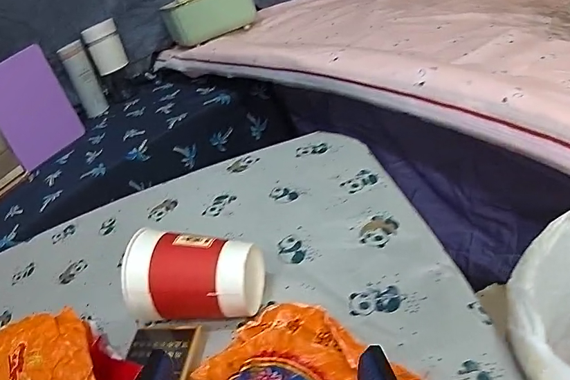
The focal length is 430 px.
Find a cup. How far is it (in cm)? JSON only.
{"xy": [194, 284], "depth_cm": 27.9}
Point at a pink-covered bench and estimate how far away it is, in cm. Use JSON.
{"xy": [540, 79], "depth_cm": 38.8}
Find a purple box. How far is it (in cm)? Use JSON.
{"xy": [28, 114], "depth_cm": 76.1}
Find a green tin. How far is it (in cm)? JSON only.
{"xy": [208, 10], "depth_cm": 80.8}
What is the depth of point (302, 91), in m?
0.783
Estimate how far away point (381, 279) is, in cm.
29.5
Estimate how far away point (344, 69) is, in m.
0.507
